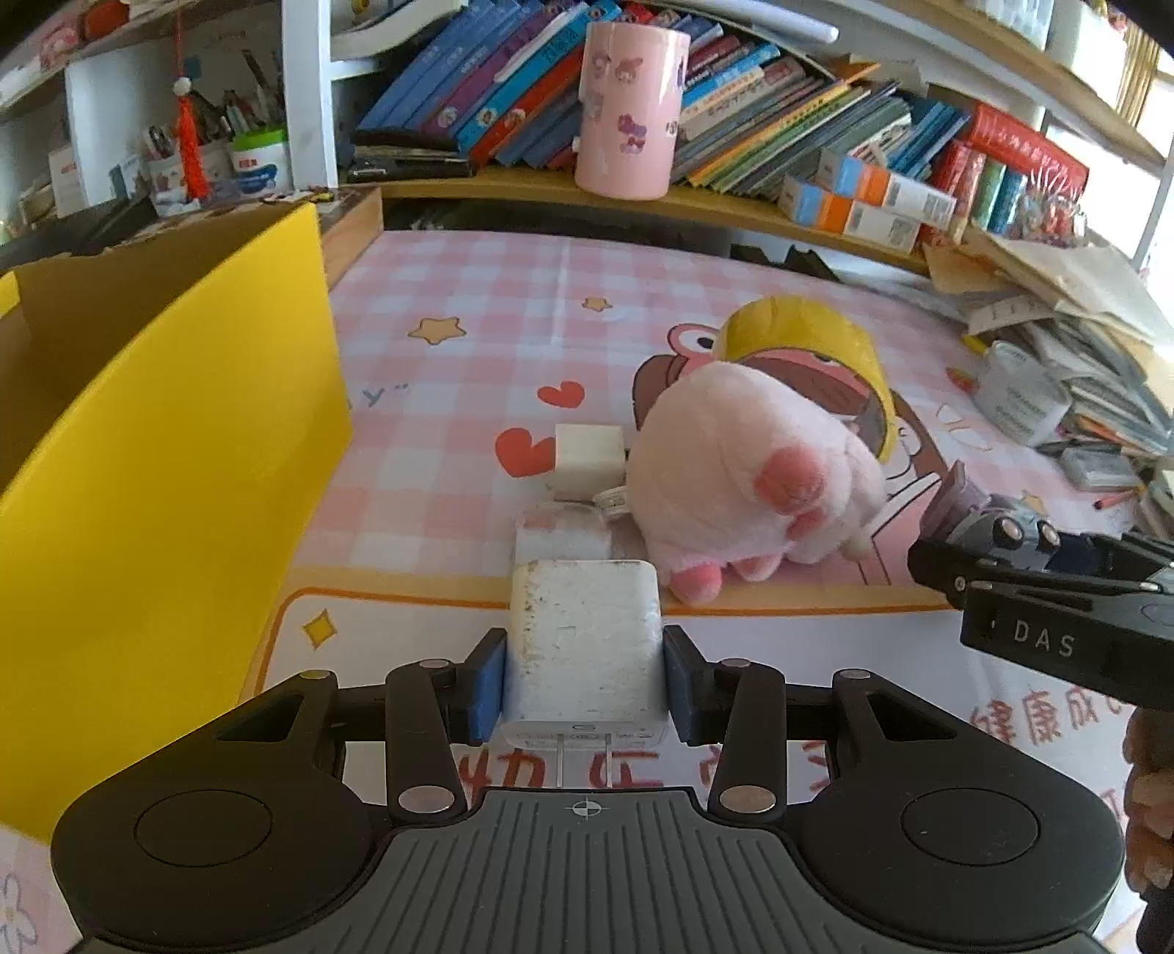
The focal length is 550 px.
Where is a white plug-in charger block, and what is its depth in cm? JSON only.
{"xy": [585, 647], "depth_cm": 12.6}
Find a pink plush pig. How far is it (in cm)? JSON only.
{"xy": [743, 475], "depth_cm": 16.0}
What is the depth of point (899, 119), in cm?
38.9
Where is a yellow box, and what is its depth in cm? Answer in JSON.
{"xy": [177, 422], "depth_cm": 11.5}
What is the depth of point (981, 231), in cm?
37.7
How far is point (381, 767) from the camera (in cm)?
14.6
